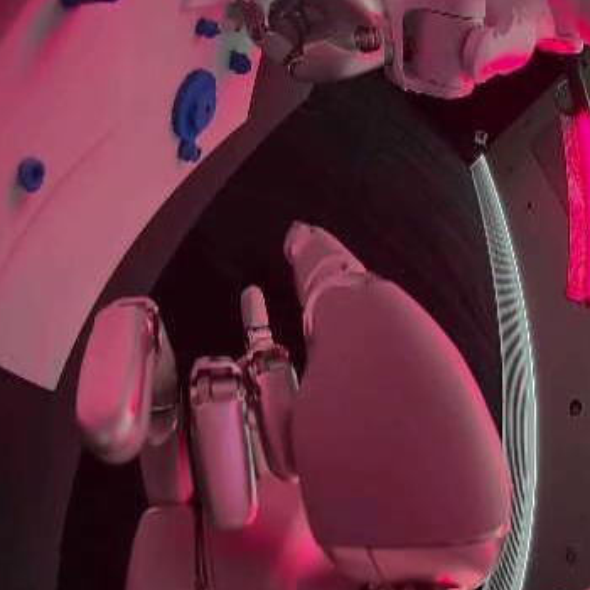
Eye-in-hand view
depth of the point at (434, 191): 1330 millimeters
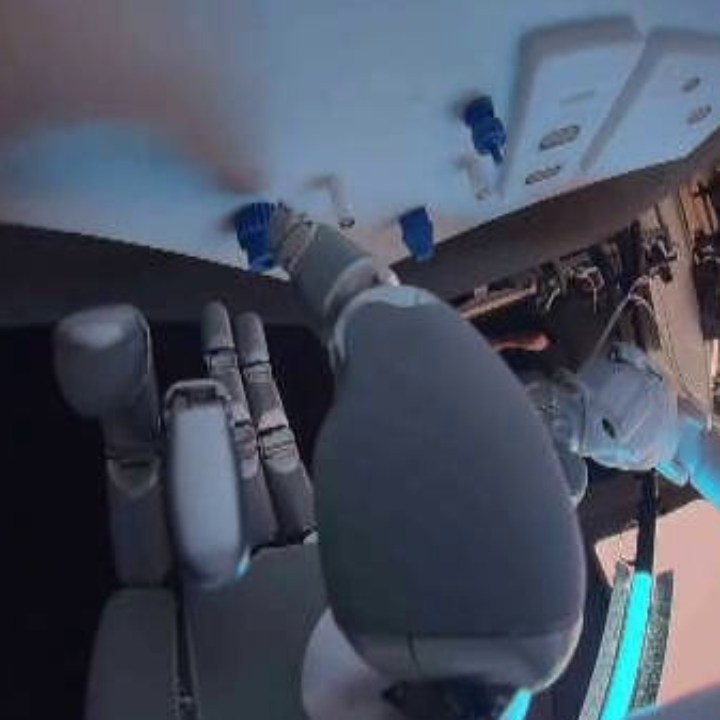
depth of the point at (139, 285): 135 millimeters
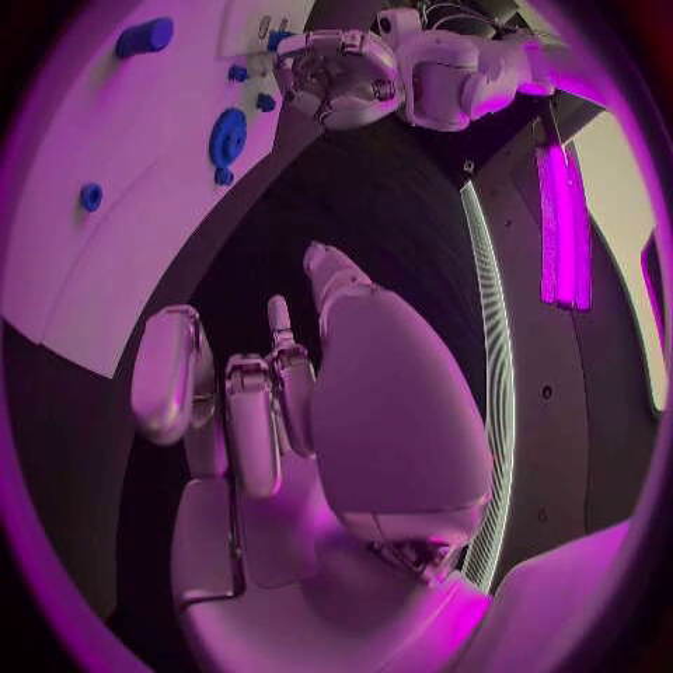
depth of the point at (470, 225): 1654 millimeters
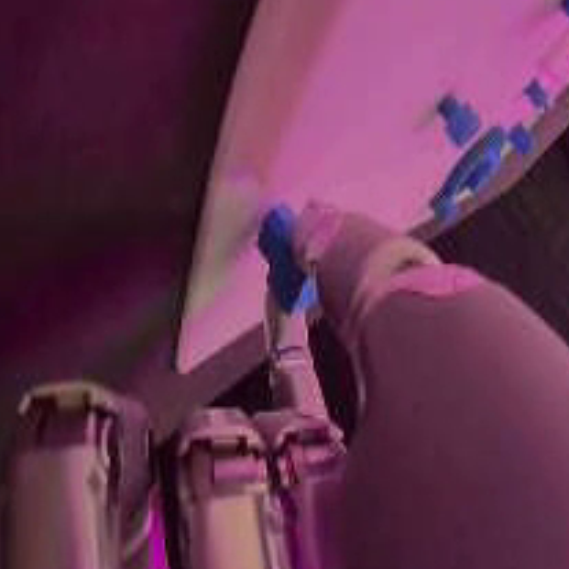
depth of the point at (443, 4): 82 millimeters
